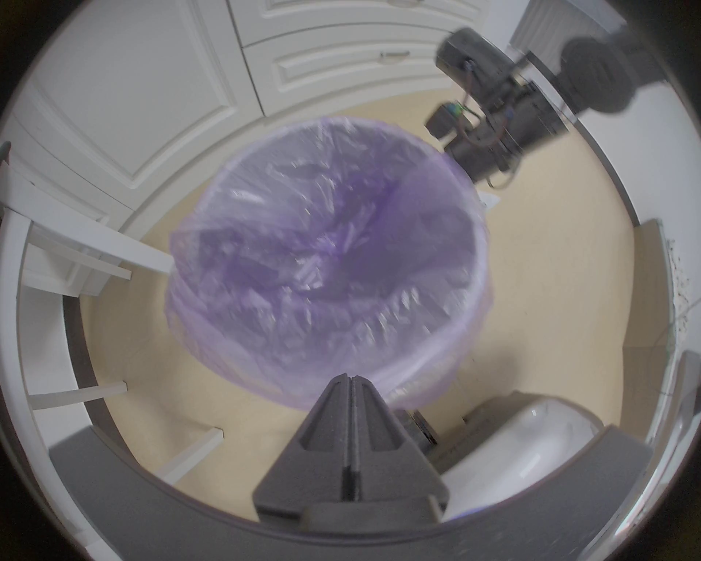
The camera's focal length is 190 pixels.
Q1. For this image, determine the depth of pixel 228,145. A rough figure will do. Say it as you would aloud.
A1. Thirty-six centimetres.

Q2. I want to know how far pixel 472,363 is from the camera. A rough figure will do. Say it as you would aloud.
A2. Thirty-three centimetres.

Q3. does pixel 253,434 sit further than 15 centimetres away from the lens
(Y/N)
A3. Y.

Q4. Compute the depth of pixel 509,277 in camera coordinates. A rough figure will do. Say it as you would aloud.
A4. Thirty-seven centimetres.

